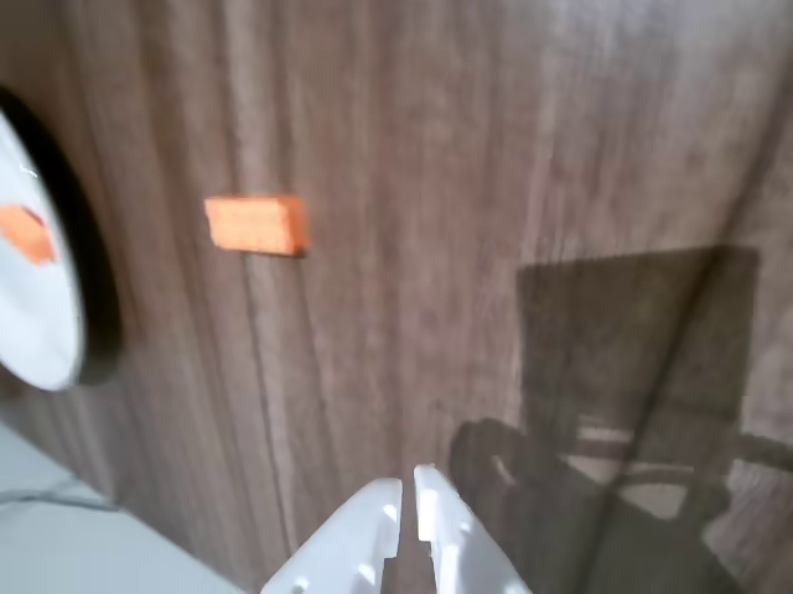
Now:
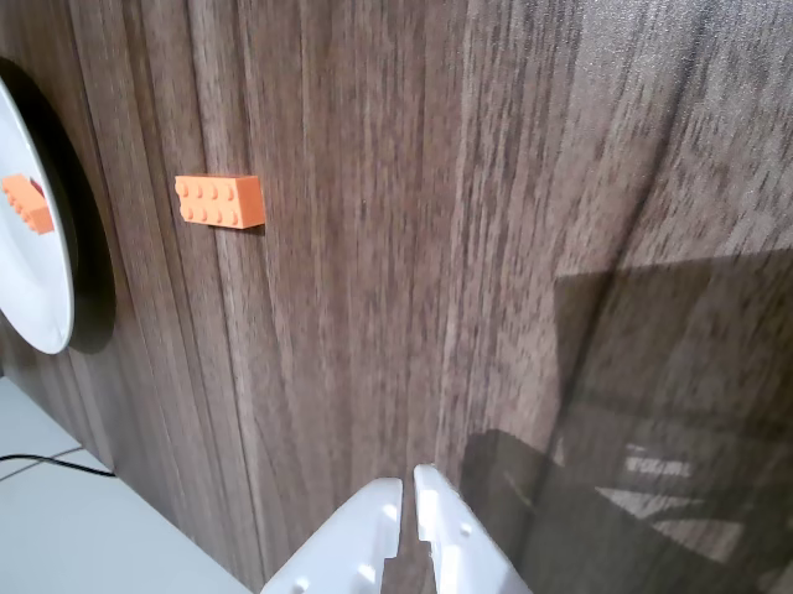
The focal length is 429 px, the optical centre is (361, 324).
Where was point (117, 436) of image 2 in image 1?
[121, 468]
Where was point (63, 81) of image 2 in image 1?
[61, 101]
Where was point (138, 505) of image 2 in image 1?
[146, 538]
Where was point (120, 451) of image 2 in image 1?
[125, 481]
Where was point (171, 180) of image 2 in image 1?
[197, 203]
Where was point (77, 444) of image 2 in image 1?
[73, 476]
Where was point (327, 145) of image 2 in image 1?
[382, 164]
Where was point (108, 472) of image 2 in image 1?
[111, 505]
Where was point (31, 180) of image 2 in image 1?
[27, 209]
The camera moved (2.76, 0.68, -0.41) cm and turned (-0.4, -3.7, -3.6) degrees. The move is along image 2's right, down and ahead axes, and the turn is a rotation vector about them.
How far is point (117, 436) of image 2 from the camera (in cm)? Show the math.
In image 1: (121, 468)
Lens distortion: small
Corrected for the turn = (121, 468) rotated by (0.4, 3.7, 3.6) degrees = (149, 446)
Parallax in x = 149 - 117 = 32 px
Pixels from centre = 149 - 361 = -212 px
Depth = (focal length * move right - pixels from centre * move ahead) / parallax = (429 * 2.76 - (-212) * (-0.41)) / 32 = (1184.04 - 86.92) / 32 = 1097.12 / 32 = 34.3 cm
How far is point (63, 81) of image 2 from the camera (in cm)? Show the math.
In image 1: (61, 101)
Lens distortion: small
Corrected for the turn = (61, 101) rotated by (0.4, 3.7, 3.6) degrees = (113, 89)
Parallax in x = 113 - 63 = 50 px
Pixels from centre = 113 - 361 = -248 px
Depth = (focal length * move right - pixels from centre * move ahead) / parallax = (429 * 2.76 - (-248) * (-0.41)) / 50 = (1184.04 - 101.68) / 50 = 1082.36 / 50 = 21.6 cm
